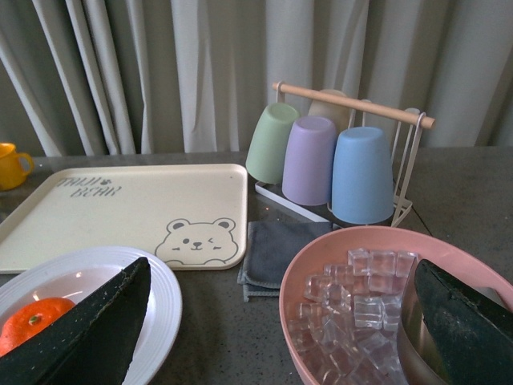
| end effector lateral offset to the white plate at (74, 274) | Left by 22.3 centimeters. |
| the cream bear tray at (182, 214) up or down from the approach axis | Down. |
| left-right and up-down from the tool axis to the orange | Left by 20.7 centimeters / down by 16.9 centimeters. |
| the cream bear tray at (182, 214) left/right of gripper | Left. |
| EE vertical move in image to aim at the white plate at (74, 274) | Down. |
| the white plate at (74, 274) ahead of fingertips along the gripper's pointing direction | 20.0 centimeters. |
